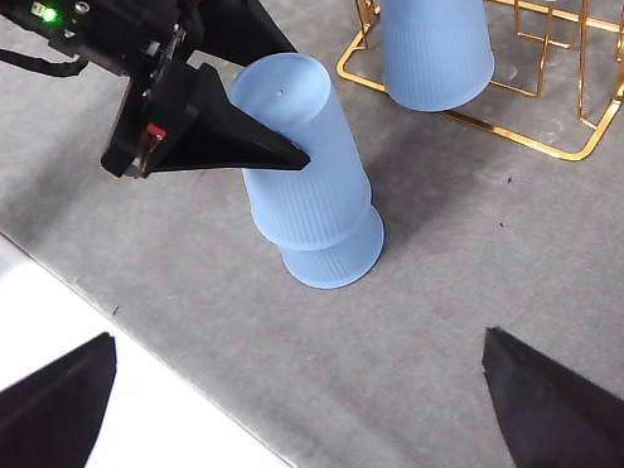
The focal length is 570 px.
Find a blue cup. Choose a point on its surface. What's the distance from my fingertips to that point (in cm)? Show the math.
Where the fingertips would meet: pixel (304, 349), depth ≈ 12.3 cm
Blue cup: pixel (313, 211), depth ≈ 34.1 cm
Forward = object depth - fingertip depth = 34.1 - 12.3 = 21.8 cm
Right of the fingertips ≈ 0.7 cm
Down from the fingertips ≈ -3.0 cm
Total distance = sqrt(forward^2 + right^2 + down^2) = sqrt(21.8^2 + 0.7^2 + (-3.0)^2) = 22.0 cm
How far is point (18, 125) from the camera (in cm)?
63.2
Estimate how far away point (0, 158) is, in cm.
61.4
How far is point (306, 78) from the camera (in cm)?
29.0
